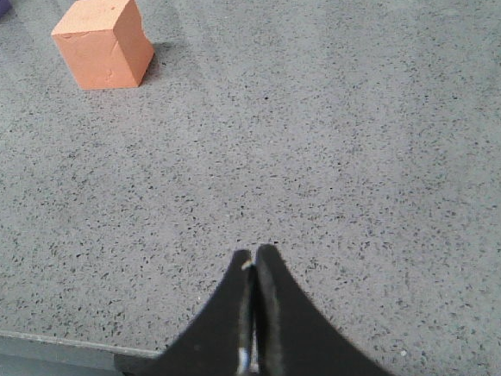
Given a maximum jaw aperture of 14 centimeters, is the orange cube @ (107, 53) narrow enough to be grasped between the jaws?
Yes
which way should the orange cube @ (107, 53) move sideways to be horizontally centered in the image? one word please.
Right
